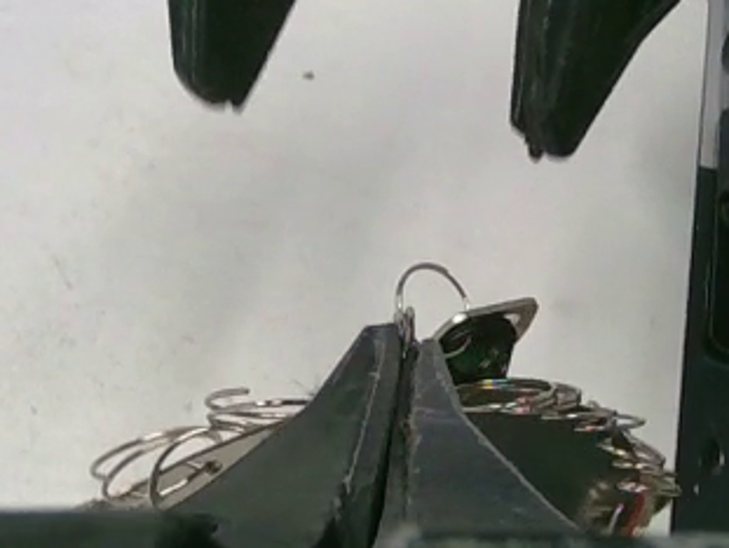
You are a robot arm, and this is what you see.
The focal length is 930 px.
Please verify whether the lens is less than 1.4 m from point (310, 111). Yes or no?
Yes.
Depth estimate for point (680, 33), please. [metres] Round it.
Estimated at 0.62 m.
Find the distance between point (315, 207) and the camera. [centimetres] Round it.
The camera is 49 cm from point (315, 207).
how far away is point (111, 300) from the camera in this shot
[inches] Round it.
It's 18 in away.
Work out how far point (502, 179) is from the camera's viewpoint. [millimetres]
Roughly 512 mm from the viewpoint.
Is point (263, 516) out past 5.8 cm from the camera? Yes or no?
Yes.
